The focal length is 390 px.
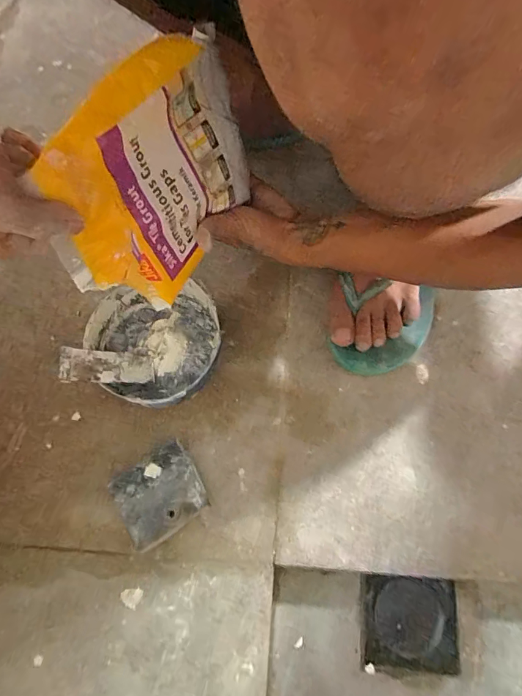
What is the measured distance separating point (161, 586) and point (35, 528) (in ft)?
0.455

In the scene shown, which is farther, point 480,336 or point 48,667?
point 480,336

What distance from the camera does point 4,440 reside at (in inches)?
16.25

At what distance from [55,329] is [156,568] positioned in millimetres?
287

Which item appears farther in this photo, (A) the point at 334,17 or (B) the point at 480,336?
(B) the point at 480,336

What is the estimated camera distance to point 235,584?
0.353 metres

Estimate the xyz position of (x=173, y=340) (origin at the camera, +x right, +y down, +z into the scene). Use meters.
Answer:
(-0.098, -0.007, 0.443)

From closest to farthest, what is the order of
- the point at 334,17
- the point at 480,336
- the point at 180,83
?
the point at 334,17 < the point at 180,83 < the point at 480,336

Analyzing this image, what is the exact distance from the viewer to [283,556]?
1.194 feet

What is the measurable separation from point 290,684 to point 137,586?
0.670ft

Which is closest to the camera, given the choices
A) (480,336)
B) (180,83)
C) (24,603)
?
(180,83)

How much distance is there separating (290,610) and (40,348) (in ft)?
1.345

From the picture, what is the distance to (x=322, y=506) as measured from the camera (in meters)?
0.376

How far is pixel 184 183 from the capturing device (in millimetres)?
338

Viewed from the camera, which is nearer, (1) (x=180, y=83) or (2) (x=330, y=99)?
(2) (x=330, y=99)

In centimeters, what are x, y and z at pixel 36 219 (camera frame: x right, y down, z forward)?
(-13.2, -7.5, 23.7)

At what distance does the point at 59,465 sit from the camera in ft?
1.318

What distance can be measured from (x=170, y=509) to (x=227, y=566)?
0.076 metres

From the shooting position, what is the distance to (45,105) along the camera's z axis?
0.618 m

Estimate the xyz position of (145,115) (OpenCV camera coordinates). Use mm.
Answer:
(-82, -166, 291)

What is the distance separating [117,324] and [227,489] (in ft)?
0.748

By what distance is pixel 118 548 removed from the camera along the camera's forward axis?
0.369 metres

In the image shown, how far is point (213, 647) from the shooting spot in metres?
0.335
